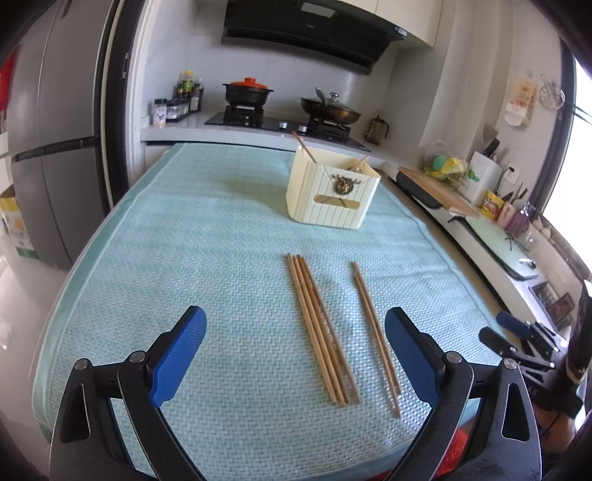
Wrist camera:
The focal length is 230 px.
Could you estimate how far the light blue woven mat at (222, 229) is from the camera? 37.8 cm
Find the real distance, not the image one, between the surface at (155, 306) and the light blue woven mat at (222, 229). 18.2 cm
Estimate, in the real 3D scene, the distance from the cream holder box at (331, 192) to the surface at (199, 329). 35.7 cm
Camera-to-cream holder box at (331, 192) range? 41.0 cm
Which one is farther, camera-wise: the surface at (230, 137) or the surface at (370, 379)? the surface at (230, 137)
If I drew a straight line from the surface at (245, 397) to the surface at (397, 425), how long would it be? 16.7 cm
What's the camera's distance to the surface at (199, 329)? 10.2 cm
